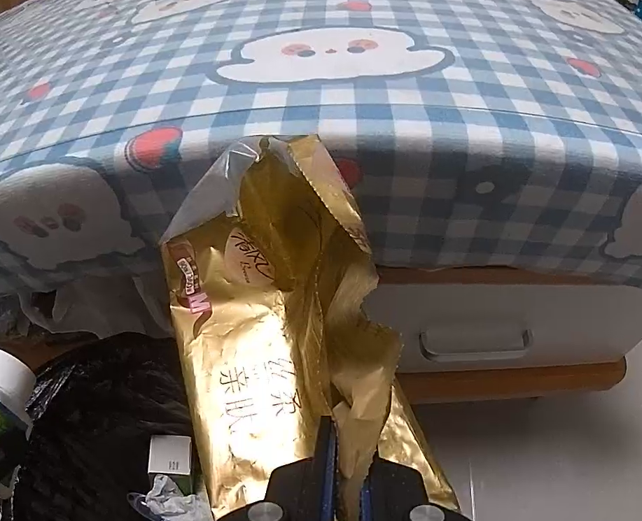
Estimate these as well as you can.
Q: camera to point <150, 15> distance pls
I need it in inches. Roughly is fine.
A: approximately 12 inches
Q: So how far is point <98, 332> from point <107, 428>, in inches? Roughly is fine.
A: approximately 4 inches
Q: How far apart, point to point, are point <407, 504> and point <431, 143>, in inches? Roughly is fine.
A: approximately 5 inches
